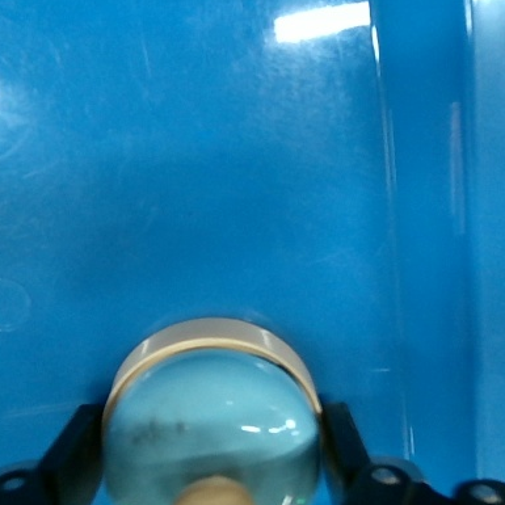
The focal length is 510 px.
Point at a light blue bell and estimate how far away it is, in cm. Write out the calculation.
Location: (214, 426)
Opposite edges: (102, 434), (322, 434)
Span in the image = 322 - 102 = 220 px
Physical span ≈ 5.9 cm
Distance from the camera = focal length × physical span / span in the image = 510 × 5.9 / 220 = 13.7 cm
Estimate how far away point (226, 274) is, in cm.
14.4
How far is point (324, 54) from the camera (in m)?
0.13
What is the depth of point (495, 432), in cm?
12.6
